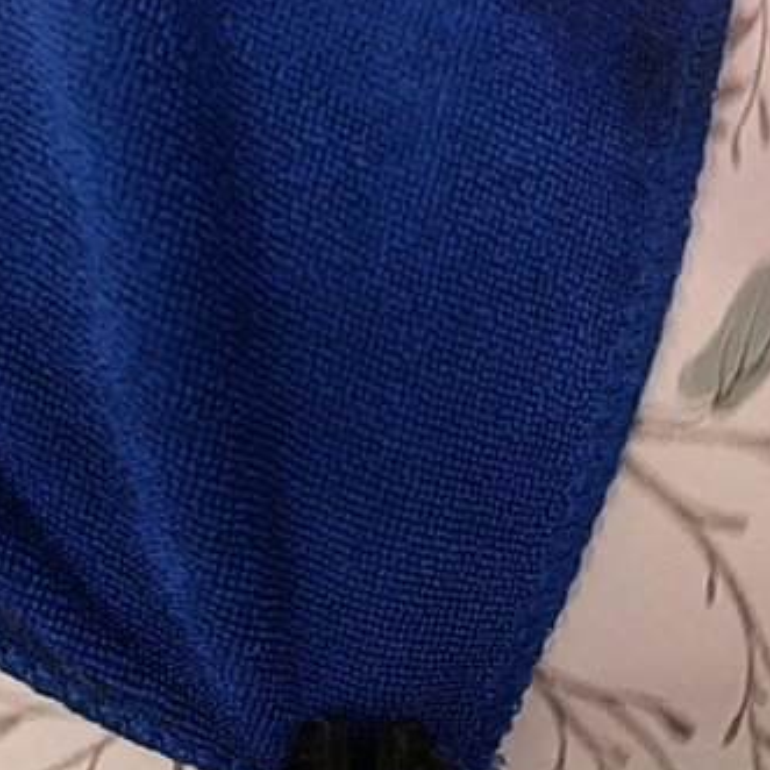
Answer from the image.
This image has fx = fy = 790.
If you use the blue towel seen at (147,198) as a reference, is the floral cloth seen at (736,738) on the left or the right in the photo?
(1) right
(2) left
(1)
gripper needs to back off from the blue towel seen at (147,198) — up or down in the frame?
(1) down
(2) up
(1)
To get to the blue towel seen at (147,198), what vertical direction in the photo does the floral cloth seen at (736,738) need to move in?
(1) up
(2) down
(1)
